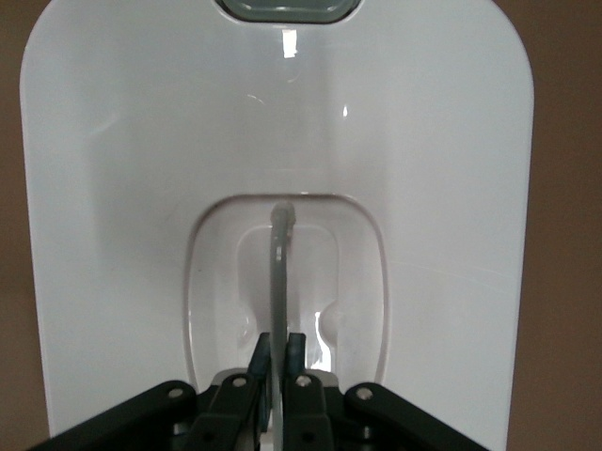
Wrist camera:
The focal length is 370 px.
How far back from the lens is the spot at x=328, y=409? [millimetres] 109 millimetres
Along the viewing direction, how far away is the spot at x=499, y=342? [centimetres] 17.4 centimetres
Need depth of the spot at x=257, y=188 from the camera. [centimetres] 16.1 centimetres
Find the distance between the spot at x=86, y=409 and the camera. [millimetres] 165 millimetres
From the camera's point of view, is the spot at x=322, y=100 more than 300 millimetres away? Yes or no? No
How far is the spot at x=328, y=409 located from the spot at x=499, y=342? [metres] 0.108 metres
